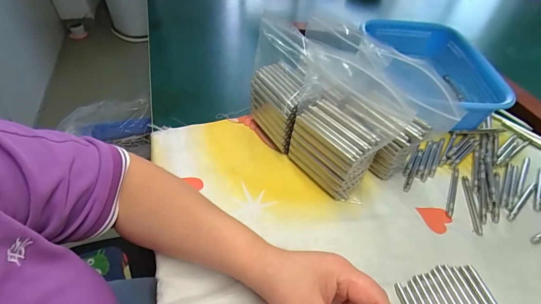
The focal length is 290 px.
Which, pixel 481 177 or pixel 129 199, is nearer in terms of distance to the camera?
pixel 129 199

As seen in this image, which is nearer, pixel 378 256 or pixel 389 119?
pixel 378 256

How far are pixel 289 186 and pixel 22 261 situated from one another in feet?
0.898

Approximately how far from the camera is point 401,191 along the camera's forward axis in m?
0.404

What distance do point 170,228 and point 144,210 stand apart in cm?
3.6

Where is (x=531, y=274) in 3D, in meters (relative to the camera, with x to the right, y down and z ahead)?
(0.297, 0.139, 0.331)

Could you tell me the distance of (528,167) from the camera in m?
0.442

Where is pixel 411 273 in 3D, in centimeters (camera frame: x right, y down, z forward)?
(15.6, 13.4, 32.2)

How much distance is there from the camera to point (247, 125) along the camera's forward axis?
1.582ft

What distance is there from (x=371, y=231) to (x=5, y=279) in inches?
13.27

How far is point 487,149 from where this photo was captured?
1.514 feet

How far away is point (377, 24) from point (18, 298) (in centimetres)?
69.0

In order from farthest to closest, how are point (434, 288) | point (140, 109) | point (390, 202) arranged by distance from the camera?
point (140, 109)
point (390, 202)
point (434, 288)

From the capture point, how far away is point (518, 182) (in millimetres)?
423

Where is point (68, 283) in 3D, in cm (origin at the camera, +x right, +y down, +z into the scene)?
(-16.4, 10.7, 23.7)

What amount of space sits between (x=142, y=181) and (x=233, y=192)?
11.7cm

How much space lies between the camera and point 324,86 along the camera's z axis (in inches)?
15.04

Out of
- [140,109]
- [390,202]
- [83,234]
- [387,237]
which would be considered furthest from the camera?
[140,109]

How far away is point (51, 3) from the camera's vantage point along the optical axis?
6.671 feet

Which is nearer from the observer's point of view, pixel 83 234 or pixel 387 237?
pixel 83 234

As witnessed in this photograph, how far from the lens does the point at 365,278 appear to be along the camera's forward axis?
0.234m

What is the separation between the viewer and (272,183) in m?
0.393

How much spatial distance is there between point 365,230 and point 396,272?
2.14 inches
